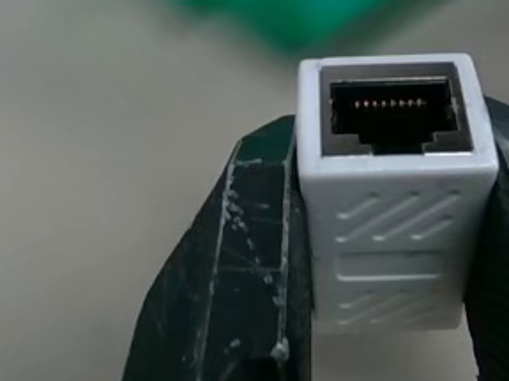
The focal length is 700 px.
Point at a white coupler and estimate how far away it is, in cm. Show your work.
Pixel: (391, 187)
Opposite edges: (303, 196), (492, 190)
Size in the image = sqrt((492 - 303)**2 + (196 - 190)**2) = 189 px
Real size ~ 2.0 cm
Distance = focal length * real size / size in the image = 700 * 2.0 / 189 = 7.4 cm
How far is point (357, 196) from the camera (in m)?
0.075
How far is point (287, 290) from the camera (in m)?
0.063
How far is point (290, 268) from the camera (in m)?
0.065
